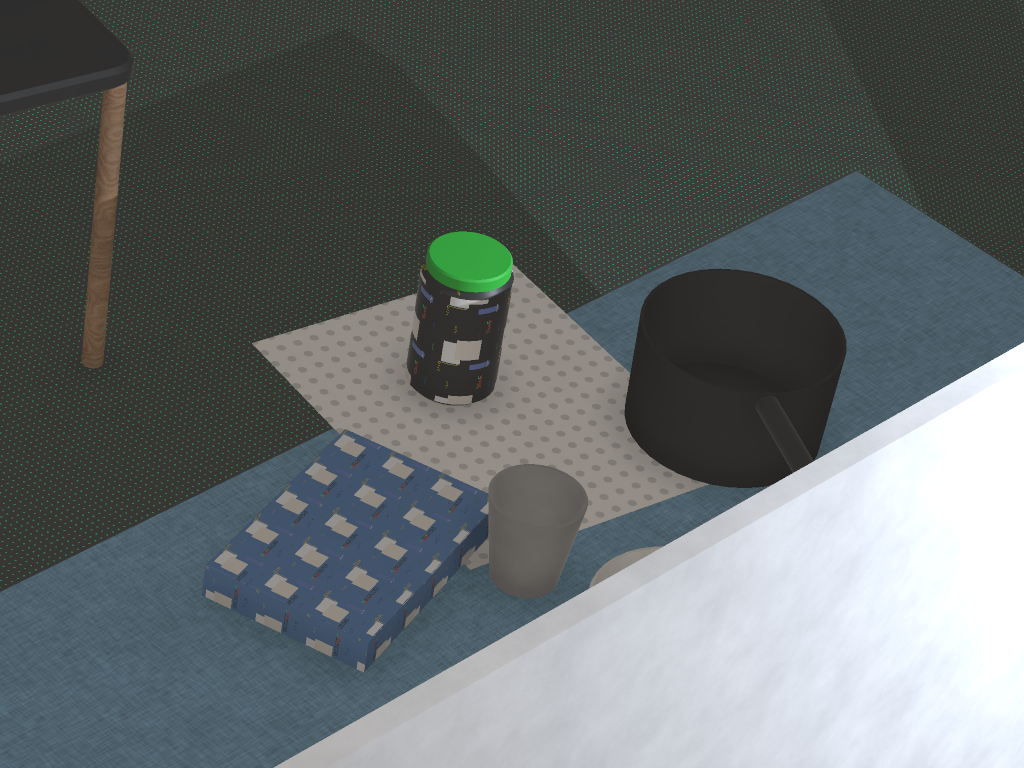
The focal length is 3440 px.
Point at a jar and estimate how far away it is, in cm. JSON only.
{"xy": [460, 318], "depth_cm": 324.9}
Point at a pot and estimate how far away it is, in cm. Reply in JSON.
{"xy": [735, 353], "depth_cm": 342.0}
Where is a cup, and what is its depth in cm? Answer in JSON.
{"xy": [532, 527], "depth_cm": 304.1}
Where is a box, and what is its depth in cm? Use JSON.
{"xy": [350, 549], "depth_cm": 307.1}
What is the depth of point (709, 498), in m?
3.262
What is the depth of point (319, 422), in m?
4.398
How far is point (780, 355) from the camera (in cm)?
340.0
